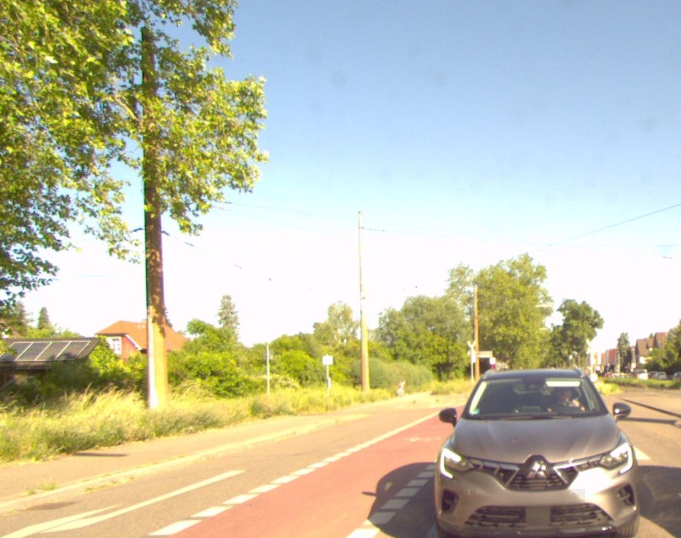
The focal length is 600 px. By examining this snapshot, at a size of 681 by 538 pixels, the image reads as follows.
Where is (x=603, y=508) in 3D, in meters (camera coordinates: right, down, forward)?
(1.93, 1.78, 3.98)

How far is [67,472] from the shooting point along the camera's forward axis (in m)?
11.8

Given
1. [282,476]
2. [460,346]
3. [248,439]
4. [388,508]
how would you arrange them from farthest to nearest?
[460,346]
[248,439]
[282,476]
[388,508]

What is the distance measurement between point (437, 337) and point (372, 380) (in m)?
26.3

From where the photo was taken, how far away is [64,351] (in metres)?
38.0

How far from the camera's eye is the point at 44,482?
35.9 feet

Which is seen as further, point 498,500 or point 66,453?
point 66,453

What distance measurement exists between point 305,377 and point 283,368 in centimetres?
127

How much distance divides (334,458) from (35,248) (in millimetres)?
7612

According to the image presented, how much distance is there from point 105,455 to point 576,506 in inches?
469

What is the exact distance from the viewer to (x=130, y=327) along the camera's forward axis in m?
75.8

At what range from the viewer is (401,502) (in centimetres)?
758

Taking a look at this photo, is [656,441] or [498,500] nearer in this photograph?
[498,500]

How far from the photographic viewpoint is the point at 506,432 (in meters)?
5.29

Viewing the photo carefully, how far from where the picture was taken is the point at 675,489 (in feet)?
22.1

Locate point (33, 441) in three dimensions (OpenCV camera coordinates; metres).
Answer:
(-5.26, 3.23, 12.71)

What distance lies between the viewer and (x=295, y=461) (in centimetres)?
1252

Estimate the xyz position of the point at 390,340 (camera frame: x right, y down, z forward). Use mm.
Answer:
(5619, 7748, 68086)

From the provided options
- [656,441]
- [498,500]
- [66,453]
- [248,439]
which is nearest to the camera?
[498,500]

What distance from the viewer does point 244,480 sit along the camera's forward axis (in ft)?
34.4

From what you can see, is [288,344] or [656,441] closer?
[656,441]

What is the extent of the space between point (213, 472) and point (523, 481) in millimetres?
8698

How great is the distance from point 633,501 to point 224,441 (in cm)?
1280
